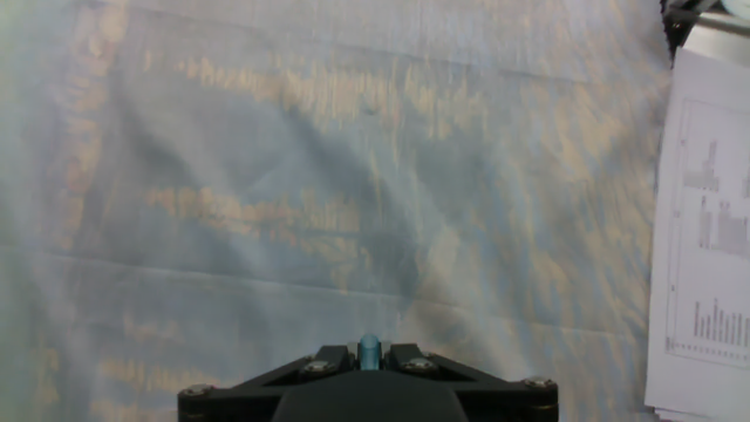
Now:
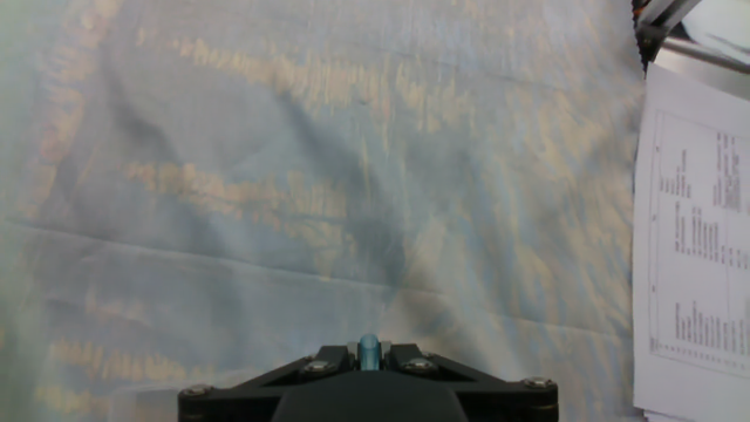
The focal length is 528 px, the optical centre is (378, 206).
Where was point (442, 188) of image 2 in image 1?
[454, 196]
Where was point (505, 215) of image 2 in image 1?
[519, 220]
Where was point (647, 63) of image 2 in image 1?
[675, 50]
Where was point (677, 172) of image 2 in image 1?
[704, 164]
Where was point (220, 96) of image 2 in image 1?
[232, 115]
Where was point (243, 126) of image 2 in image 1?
[255, 144]
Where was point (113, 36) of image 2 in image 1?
[125, 61]
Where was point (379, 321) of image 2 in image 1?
[394, 330]
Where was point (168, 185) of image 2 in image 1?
[188, 209]
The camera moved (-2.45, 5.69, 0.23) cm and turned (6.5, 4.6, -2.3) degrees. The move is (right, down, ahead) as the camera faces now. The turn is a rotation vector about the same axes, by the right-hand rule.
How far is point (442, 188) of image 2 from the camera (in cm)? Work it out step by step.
In image 1: (454, 196)
Lens distortion: small
Without the rotation = (454, 196) rotated by (-6.5, -4.6, 2.3) degrees = (410, 258)
Parallax in y = 258 - 188 = 70 px
Pixels from centre = 258 - 206 = 52 px
Depth = (focal length · move down - pixels from centre · move ahead) / parallax = (528 · 5.69 - 52 · 0.23) / 70 = (3004.32 - 11.96) / 70 = 2992.36 / 70 = 42.7 cm
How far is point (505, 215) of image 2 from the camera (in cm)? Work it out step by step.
In image 1: (519, 220)
Lens distortion: small
Without the rotation = (519, 220) rotated by (-6.5, -4.6, 2.3) degrees = (474, 284)
Parallax in y = 284 - 215 = 69 px
Pixels from centre = 284 - 206 = 78 px
Depth = (focal length · move down - pixels from centre · move ahead) / parallax = (528 · 5.69 - 78 · 0.23) / 69 = (3004.32 - 17.94) / 69 = 2986.38 / 69 = 43.3 cm
